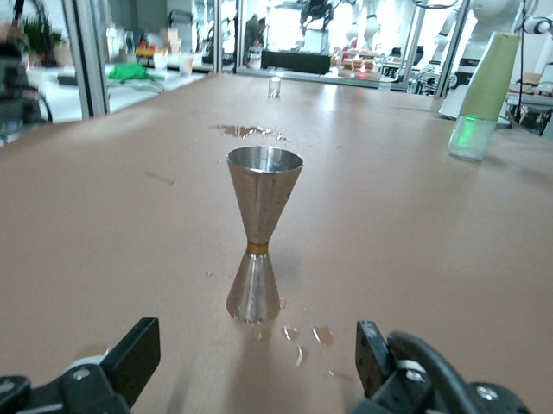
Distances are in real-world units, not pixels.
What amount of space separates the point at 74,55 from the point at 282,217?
1.742 feet

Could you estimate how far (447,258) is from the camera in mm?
347

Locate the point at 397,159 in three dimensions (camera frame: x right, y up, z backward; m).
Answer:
(0.232, 0.101, -0.654)

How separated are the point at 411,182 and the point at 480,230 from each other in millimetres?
155

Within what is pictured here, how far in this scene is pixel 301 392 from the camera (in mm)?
197

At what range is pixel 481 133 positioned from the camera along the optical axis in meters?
0.670

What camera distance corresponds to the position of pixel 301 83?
66.87 inches

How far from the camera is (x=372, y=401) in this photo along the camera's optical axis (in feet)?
0.299

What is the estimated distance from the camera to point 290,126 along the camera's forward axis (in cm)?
82.0

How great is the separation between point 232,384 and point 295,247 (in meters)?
0.160

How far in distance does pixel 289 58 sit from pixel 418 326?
92.19 inches

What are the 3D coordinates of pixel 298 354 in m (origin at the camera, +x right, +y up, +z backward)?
(0.013, -0.096, -0.221)

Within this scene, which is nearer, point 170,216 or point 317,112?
point 170,216

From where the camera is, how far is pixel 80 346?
21.0 centimetres

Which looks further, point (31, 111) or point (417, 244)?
point (31, 111)

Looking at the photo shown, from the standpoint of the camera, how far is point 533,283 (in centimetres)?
31.9

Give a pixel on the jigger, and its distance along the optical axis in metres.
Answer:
(261, 234), 0.219 metres

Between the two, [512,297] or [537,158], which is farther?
[537,158]
